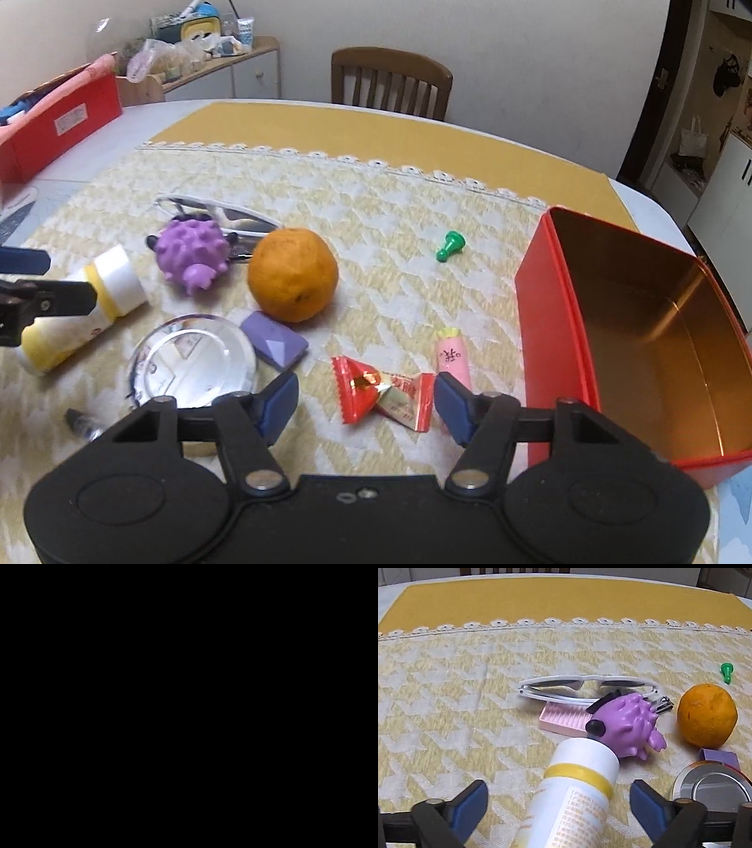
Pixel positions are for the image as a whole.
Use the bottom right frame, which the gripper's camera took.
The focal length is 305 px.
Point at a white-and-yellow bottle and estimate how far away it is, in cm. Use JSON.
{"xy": [570, 808], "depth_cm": 15.2}
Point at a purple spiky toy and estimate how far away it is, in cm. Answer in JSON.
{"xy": [627, 726], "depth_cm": 20.3}
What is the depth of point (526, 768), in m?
0.222
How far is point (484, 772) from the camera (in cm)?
21.7
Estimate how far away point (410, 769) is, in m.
0.212
